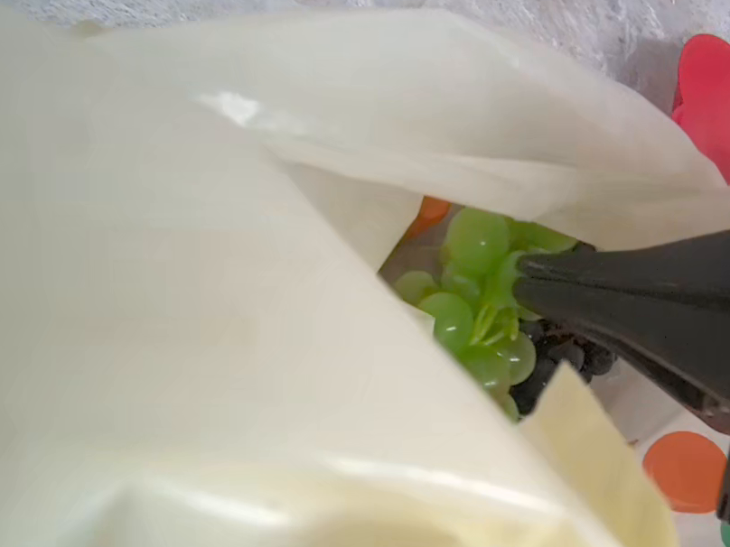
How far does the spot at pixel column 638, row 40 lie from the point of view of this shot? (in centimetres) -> Around 45.9 centimetres.
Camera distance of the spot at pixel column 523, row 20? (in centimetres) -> Around 41.9 centimetres.
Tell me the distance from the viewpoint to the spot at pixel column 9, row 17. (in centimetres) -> Around 29.9 centimetres.
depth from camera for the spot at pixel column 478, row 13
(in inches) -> Around 16.0 inches.
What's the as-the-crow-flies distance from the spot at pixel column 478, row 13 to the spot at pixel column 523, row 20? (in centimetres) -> Around 3.6 centimetres.
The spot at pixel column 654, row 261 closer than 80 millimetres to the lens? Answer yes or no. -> No.
